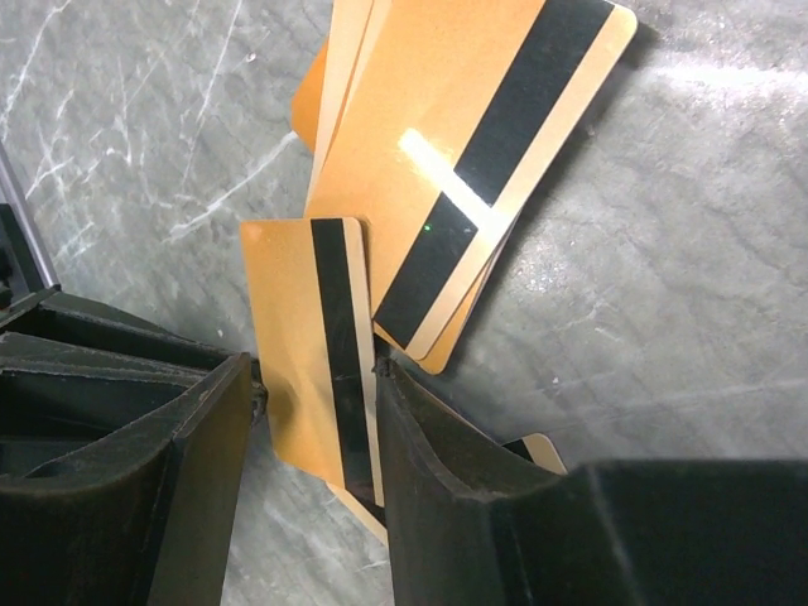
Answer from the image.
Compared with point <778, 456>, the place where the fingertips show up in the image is higher.
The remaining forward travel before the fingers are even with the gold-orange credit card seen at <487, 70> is 3 centimetres.
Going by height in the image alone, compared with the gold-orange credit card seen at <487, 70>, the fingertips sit lower.
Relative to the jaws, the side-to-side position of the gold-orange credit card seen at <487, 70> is 4 centimetres to the right.
